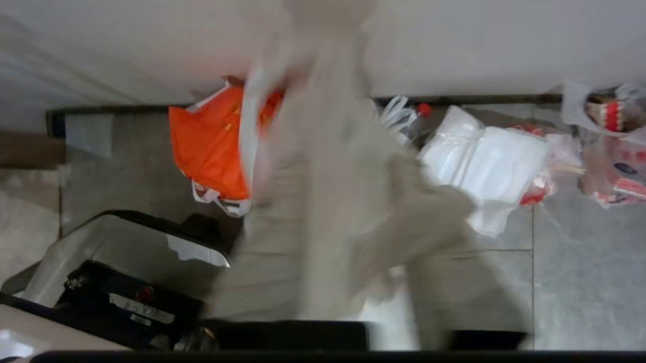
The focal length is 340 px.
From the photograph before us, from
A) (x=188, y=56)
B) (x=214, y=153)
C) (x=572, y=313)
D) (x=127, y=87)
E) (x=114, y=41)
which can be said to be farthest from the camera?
(x=572, y=313)

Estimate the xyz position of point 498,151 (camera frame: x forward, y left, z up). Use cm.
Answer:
(67.8, -35.4, 6.1)

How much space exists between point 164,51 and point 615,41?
656 millimetres

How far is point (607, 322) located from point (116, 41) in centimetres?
117.3

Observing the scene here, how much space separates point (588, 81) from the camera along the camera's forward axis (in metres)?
0.661

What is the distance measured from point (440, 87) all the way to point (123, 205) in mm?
839

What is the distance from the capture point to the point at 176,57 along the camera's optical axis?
0.513m

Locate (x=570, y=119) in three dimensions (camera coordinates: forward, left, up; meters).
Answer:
(0.704, -0.520, 0.130)

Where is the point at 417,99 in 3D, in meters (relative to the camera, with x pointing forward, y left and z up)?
(0.782, -0.219, 0.191)

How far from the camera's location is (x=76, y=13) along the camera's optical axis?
37.8cm

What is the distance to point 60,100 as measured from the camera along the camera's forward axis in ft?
2.408

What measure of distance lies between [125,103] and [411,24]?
0.671 m

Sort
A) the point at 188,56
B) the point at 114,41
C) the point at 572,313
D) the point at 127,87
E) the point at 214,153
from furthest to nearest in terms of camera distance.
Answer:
the point at 572,313 > the point at 127,87 > the point at 214,153 > the point at 188,56 > the point at 114,41

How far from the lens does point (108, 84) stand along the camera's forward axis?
2.086ft

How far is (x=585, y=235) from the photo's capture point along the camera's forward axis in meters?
0.825

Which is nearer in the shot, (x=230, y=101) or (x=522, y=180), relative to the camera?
(x=230, y=101)

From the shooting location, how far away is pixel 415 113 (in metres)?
0.788

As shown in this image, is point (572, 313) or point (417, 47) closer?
point (417, 47)

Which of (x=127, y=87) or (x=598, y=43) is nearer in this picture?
(x=598, y=43)

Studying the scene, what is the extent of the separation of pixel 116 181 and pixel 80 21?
585 mm

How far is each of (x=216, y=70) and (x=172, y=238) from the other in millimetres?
313

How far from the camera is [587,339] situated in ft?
2.689

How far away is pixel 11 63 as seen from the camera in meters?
0.521
